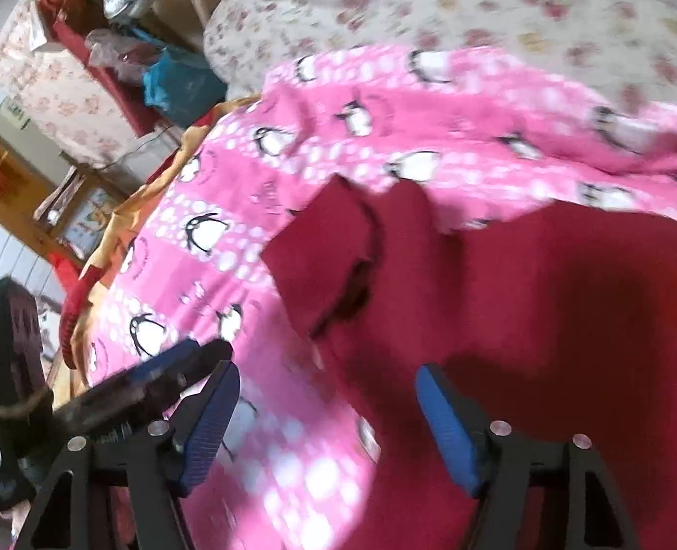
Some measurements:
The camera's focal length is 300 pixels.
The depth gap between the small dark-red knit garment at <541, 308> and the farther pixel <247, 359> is 10.7 cm.
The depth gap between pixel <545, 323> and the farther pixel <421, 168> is 14.8 cm.
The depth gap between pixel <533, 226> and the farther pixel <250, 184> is 17.2 cm.
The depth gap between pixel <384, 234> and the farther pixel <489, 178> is 5.7 cm.
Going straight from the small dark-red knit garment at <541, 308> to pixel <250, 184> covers 31.9 cm.
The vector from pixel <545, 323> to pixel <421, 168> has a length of 19.7 cm.
